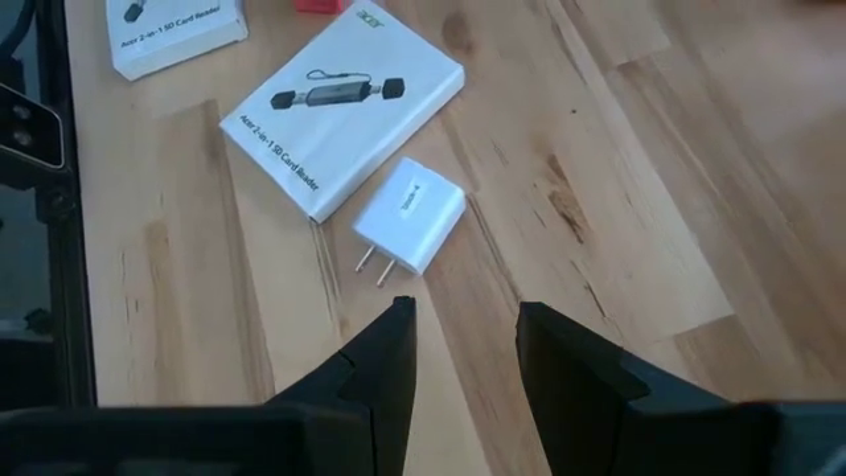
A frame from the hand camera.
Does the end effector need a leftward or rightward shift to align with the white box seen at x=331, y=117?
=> Left
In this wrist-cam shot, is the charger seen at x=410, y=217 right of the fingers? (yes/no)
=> No
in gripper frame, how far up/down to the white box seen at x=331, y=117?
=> Up 36 mm
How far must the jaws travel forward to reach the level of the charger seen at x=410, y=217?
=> 97 mm
